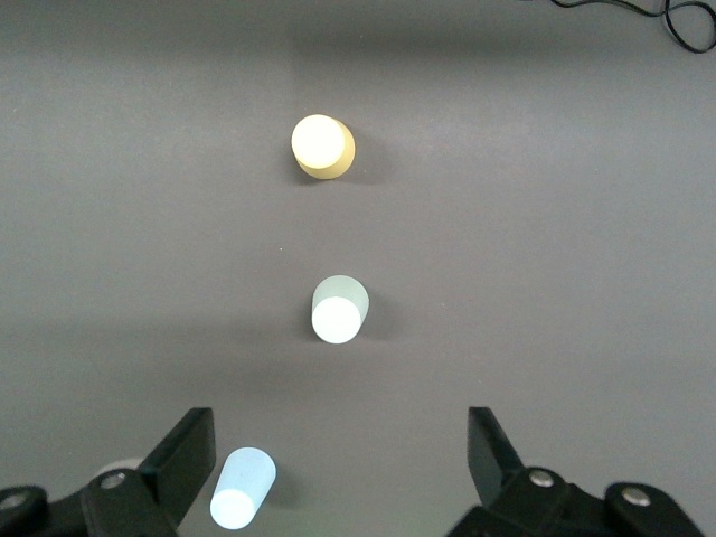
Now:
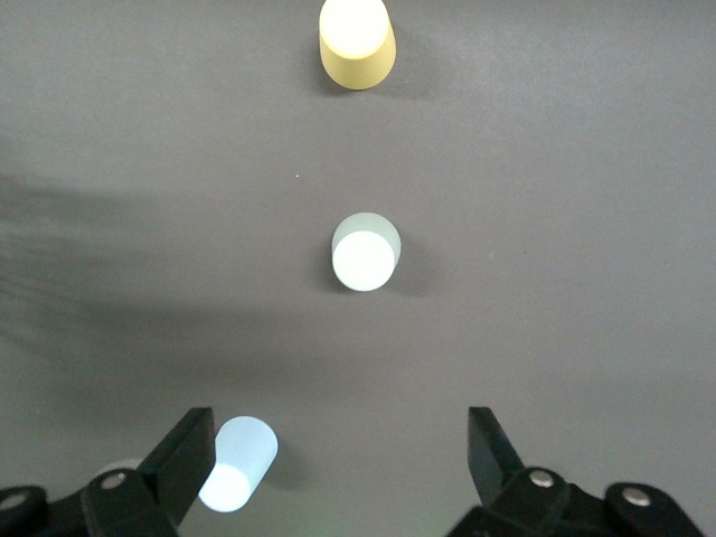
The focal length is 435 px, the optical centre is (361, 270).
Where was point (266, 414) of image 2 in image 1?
[264, 444]
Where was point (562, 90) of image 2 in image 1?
[489, 171]
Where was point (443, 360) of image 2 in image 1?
[410, 391]
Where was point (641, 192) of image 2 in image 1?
[560, 248]
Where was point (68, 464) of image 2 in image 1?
hidden
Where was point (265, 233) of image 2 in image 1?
[257, 295]
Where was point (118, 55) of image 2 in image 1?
[131, 159]
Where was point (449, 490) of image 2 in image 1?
[423, 500]
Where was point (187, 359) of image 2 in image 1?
[196, 402]
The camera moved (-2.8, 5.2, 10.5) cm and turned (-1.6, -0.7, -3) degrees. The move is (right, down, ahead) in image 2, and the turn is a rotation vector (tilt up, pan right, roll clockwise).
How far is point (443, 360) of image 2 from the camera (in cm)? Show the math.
Match in image 1: (410, 391)
Lens distortion: small
Without the rotation = (410, 391) rotated by (1.6, 0.7, 3) degrees = (409, 381)
Parallax in x = 409 − 443 = -34 px
Pixels from centre = 409 − 361 = 48 px
Depth = (focal length × move right − pixels from centre × move ahead) ÷ parallax = (435 × (-2.8) − 48 × 10.5) ÷ (-34) = (-1218 − 504) ÷ (-34) = -1722 ÷ (-34) = 50.6 cm
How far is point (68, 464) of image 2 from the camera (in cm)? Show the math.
Match in image 1: hidden, so can't triangulate
Estimated depth ≈ 54.8 cm
